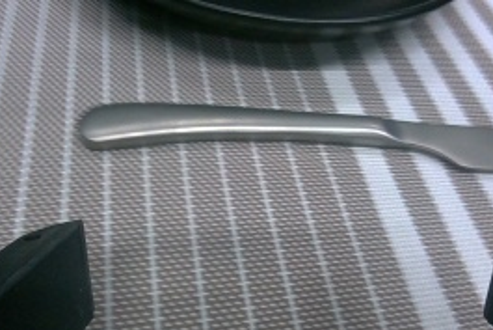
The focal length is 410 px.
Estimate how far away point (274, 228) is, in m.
0.130
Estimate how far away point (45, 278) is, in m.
0.070
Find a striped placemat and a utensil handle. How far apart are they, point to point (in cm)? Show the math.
Striped placemat: at (291, 258), depth ≈ 12.5 cm
Utensil handle: at (127, 125), depth ≈ 14.0 cm
Offset across the image ≈ 7.1 cm
Depth offset = 14.0 − 12.5 = 1.5 cm
Total distance = √(offset across the image² + depth offset²) = √(7.1² + 1.5²) = 7.3 cm
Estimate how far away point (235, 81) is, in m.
0.164
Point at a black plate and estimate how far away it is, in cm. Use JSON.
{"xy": [274, 19], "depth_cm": 14.2}
